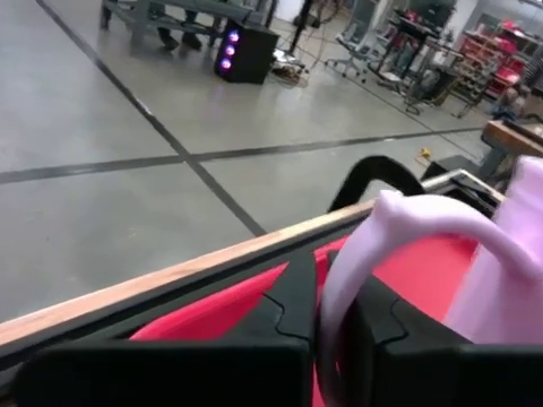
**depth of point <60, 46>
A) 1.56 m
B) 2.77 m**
B

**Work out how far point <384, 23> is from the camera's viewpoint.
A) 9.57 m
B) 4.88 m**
B

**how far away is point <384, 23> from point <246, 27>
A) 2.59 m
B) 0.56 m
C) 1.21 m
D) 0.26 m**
A

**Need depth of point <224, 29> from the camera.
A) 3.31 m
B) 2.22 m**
A

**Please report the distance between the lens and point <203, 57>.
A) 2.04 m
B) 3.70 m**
B

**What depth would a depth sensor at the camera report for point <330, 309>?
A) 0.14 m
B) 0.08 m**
B

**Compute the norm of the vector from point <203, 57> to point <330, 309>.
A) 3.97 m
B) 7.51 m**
A

